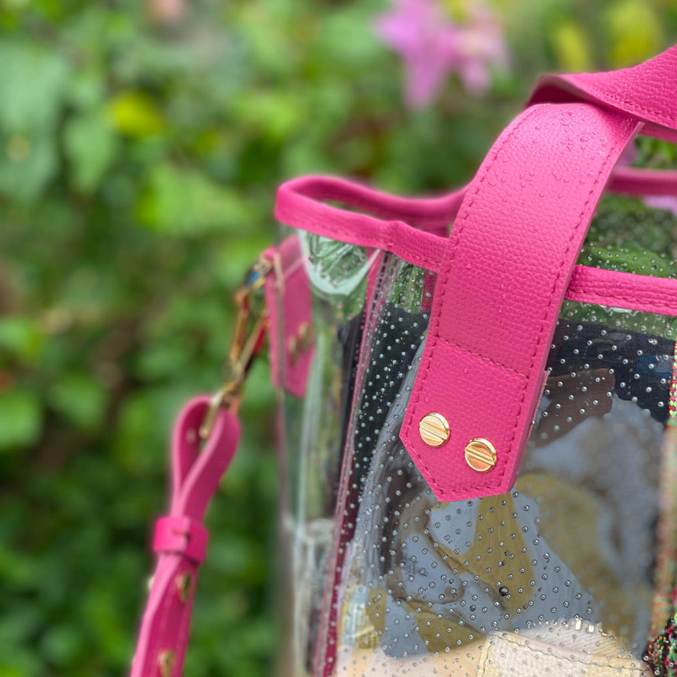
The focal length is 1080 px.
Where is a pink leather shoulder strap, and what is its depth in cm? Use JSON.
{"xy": [508, 289], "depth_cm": 24.2}
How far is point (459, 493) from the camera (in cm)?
24.9
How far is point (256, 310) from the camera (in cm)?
32.7
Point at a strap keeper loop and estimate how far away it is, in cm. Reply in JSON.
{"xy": [180, 537], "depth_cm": 30.0}
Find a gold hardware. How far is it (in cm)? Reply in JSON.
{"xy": [242, 344], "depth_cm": 32.2}
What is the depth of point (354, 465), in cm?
27.1
